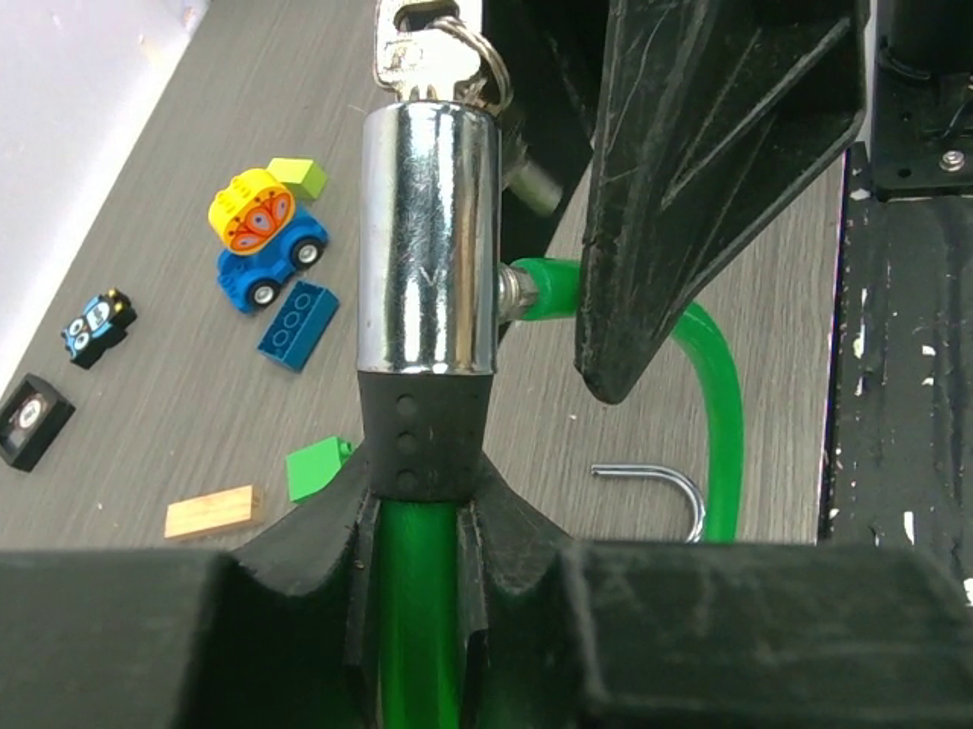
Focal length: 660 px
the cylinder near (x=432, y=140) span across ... 2.0 centimeters
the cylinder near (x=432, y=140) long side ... 3.8 centimeters
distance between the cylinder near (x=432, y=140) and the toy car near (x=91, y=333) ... 59.0 centimeters
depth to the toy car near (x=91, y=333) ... 59.5 centimeters
